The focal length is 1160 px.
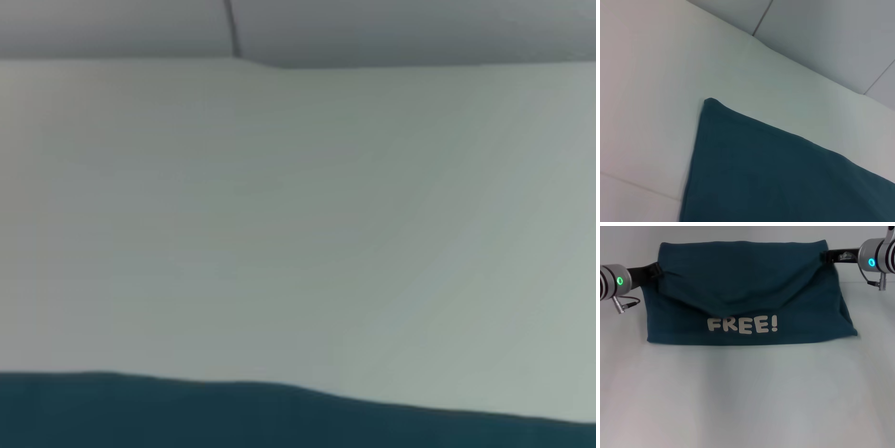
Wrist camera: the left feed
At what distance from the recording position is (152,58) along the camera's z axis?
94.2cm

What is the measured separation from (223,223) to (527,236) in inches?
7.01

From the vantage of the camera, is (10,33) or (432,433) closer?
(432,433)

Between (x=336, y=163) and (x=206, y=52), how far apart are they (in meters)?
0.25

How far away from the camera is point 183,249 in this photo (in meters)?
0.66

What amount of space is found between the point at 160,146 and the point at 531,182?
260mm

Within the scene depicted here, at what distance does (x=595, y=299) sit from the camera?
21.52 inches

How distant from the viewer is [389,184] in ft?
2.26

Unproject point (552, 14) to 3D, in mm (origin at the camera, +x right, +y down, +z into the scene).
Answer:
(178, -146, 817)

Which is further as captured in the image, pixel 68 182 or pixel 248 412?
pixel 68 182

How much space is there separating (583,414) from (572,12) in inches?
16.26

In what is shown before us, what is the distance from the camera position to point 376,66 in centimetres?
88.1

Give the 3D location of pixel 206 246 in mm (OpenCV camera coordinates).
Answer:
(-51, 13, 656)

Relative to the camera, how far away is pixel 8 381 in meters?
0.56

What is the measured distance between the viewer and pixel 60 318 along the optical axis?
610 mm

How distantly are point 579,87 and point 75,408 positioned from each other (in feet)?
1.34

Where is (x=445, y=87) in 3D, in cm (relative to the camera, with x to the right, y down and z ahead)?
(10.2, -9.4, 80.5)

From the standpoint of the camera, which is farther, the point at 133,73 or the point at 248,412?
the point at 133,73

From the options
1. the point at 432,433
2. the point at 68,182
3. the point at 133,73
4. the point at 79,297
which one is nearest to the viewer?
the point at 432,433

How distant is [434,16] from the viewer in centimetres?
85.1

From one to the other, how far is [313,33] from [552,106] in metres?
0.22

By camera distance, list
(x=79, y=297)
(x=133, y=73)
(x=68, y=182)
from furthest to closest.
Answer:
(x=133, y=73) > (x=68, y=182) > (x=79, y=297)

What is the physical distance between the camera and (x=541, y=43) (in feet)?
2.72
